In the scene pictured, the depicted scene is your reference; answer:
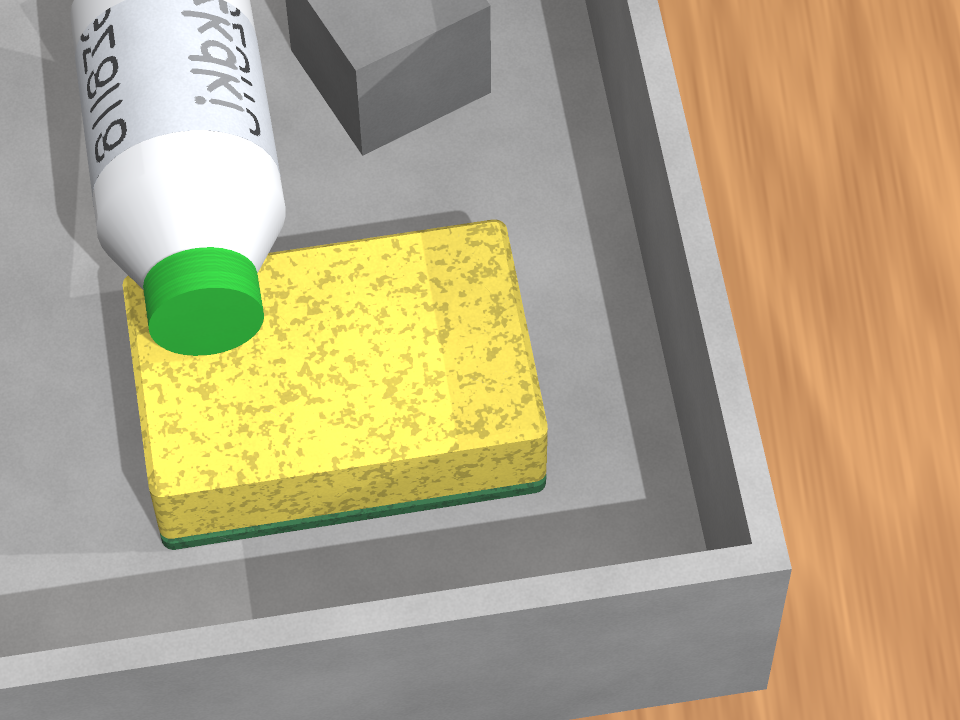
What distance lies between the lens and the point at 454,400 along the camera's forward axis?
2.467 feet

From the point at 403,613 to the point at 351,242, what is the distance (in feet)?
0.434

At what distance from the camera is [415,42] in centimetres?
79.8

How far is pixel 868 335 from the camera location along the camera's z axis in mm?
804

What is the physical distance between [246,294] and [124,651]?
0.106 meters

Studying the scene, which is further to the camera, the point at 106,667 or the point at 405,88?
the point at 405,88

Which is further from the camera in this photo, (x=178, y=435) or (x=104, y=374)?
(x=104, y=374)

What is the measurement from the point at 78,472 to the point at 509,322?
12.5 centimetres

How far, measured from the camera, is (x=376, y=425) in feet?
2.456

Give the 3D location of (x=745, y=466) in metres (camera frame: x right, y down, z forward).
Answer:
(0.065, 0.026, 0.701)

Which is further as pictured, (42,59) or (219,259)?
(42,59)

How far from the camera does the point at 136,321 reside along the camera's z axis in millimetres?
764

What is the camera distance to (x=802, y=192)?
827 millimetres

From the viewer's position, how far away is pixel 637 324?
2.634 ft

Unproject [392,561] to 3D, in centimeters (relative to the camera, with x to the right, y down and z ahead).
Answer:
(-2.3, 5.4, 76.8)

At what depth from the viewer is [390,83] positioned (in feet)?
2.650

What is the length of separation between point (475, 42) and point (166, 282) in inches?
5.19
